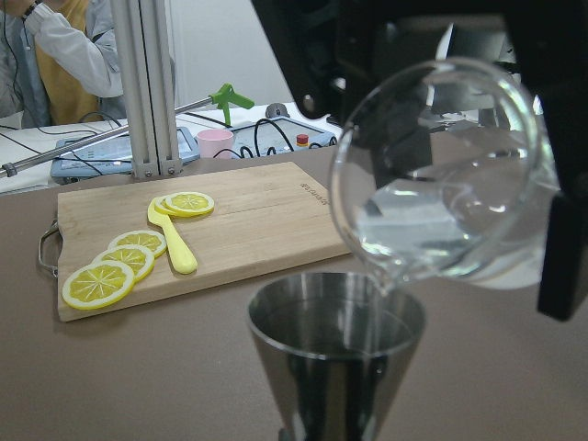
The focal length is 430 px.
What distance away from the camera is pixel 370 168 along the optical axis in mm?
120

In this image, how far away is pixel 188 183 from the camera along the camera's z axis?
0.581 m

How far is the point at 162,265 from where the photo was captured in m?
0.411

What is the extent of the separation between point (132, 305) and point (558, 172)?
36.2cm

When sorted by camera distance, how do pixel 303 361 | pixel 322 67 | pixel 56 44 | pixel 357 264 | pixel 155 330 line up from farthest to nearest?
pixel 56 44 > pixel 357 264 > pixel 155 330 > pixel 322 67 > pixel 303 361

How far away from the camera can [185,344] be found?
34.8 cm

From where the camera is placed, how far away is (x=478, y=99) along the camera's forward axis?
106 millimetres

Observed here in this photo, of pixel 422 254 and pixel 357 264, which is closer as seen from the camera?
pixel 422 254

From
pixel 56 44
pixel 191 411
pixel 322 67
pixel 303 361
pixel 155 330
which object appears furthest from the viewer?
pixel 56 44

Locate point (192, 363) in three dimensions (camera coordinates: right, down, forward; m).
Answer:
(-0.079, 0.109, 0.330)

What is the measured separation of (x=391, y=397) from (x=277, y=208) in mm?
423

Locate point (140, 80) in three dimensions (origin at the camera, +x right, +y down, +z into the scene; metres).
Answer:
(-0.203, -0.187, 0.561)

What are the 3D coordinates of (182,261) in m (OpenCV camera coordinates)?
(-0.106, 0.036, 0.405)

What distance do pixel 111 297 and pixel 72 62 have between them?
88.6cm

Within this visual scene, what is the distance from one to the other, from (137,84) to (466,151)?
1.789 ft

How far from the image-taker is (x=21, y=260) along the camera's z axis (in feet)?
1.447

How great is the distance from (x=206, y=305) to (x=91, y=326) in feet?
0.317

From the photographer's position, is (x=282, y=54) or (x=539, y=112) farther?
(x=282, y=54)

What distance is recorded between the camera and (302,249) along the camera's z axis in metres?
0.448

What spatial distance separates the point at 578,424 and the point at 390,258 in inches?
11.22

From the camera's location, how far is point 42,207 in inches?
21.40

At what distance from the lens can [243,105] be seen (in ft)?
4.028

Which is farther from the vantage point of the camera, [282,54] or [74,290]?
[74,290]
